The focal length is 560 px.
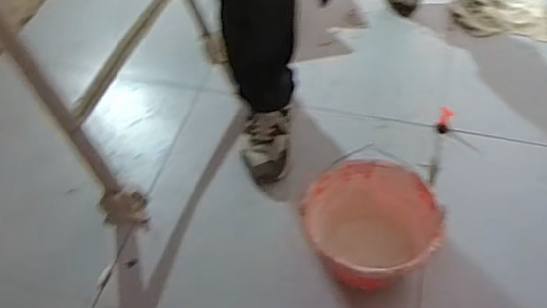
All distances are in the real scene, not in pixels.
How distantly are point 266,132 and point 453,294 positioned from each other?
1.699 ft

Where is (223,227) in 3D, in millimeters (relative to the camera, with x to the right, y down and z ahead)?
(-105, 155, 1172)

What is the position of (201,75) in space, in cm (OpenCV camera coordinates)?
(-20.0, -21.9, 154.9)

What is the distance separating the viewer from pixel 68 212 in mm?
1265

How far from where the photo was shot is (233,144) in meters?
1.295

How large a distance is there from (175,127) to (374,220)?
0.552m

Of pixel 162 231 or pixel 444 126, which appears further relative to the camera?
pixel 444 126

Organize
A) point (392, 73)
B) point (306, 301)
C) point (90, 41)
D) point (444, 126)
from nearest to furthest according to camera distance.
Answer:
point (306, 301)
point (444, 126)
point (392, 73)
point (90, 41)

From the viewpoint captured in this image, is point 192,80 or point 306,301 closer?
point 306,301

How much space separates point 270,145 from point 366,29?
0.521 metres

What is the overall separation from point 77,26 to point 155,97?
420 millimetres

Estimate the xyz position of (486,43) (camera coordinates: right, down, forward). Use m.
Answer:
(0.569, -0.294, 1.485)

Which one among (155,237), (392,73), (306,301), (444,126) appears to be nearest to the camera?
(306,301)

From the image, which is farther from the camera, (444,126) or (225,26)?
(444,126)

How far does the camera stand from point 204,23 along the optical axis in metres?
1.484

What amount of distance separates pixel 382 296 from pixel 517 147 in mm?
486

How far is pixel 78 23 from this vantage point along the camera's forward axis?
1648 mm

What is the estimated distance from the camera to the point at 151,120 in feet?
4.515

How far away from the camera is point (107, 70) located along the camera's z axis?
112.5 cm

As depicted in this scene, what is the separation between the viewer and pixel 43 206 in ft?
4.161

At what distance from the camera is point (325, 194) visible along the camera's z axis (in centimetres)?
108.1

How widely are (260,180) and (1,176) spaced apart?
594 mm

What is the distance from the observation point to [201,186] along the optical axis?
125.2 cm
